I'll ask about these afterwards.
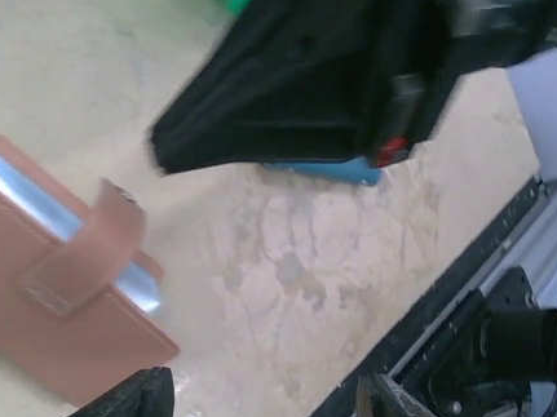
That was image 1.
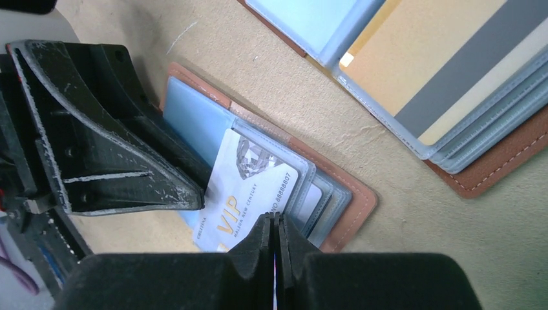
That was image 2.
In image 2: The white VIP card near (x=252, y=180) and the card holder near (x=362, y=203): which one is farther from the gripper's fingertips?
the card holder
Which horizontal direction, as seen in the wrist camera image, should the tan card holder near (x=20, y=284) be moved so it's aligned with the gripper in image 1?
right
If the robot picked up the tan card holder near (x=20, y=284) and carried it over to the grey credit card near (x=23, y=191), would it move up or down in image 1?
up
